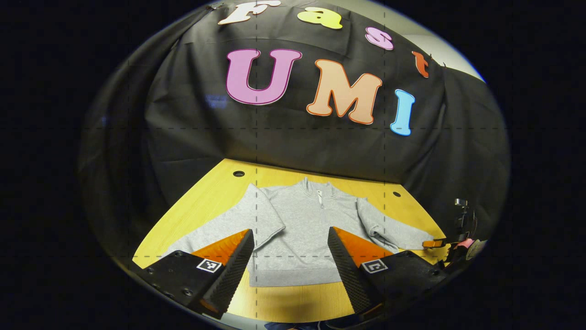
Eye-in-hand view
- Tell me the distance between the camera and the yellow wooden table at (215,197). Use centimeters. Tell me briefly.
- The depth is 42.7 cm.
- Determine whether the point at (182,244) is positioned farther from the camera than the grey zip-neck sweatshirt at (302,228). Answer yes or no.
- no
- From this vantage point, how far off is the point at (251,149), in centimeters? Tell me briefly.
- 65.6 cm.
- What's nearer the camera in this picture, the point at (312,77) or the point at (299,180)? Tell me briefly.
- The point at (312,77), it seems.
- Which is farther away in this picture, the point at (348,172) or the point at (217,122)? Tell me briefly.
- That would be the point at (348,172).
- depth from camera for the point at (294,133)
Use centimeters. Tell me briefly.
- I'd estimate 60.7 cm.
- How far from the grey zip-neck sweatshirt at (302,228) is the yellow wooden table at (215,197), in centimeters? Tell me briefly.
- 29.8 cm
